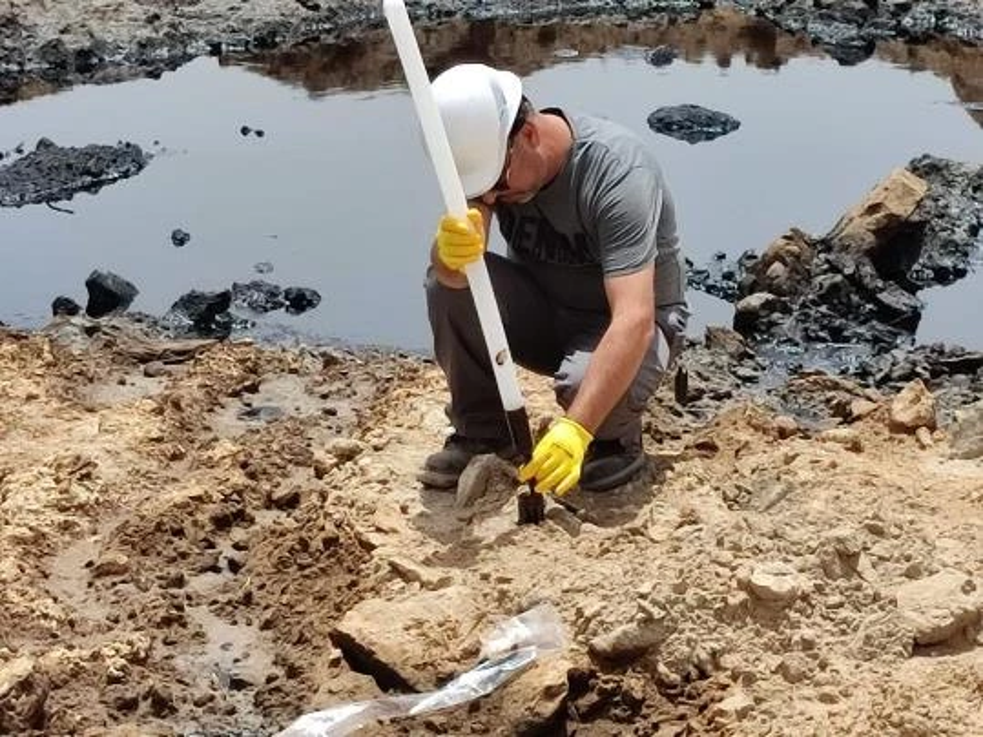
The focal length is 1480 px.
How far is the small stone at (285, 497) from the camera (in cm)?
485.9
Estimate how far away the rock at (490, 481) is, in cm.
448.8
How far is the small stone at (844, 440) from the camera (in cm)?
488.7
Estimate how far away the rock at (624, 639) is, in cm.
374.8
